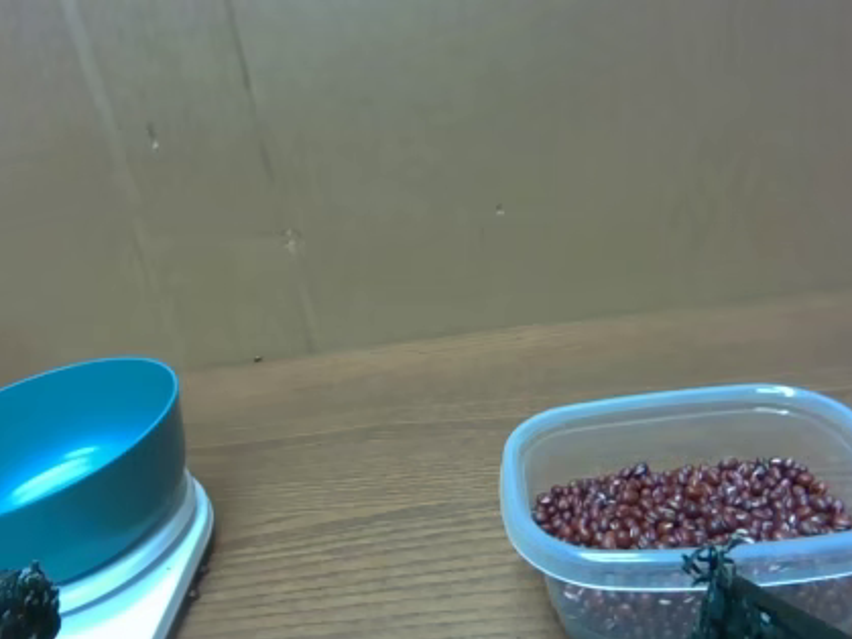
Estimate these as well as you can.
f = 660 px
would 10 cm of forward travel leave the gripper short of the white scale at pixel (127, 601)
yes
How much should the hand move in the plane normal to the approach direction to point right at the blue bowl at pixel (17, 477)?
left by 23.7 cm and down by 17.2 cm
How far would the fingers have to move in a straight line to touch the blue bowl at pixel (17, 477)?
~40.6 cm
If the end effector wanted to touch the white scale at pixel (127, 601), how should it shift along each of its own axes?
left by 13.4 cm, down by 18.5 cm and forward by 18.8 cm
